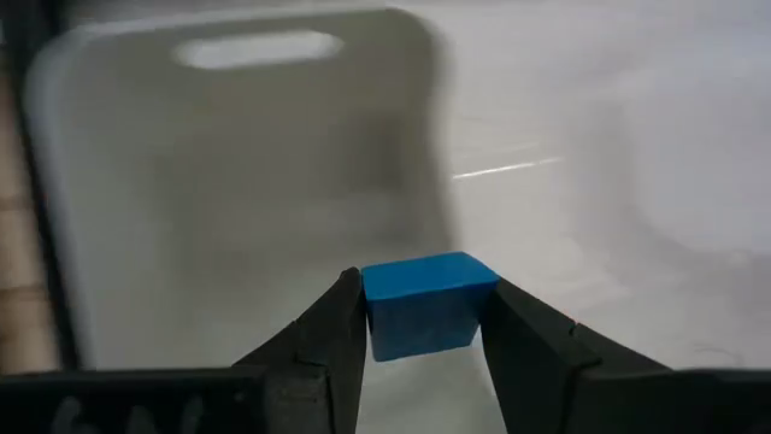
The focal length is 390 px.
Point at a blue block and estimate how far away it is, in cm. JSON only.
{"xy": [424, 316], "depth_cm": 9.7}
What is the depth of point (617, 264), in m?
0.248
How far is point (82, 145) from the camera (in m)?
0.197
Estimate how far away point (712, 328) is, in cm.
26.0
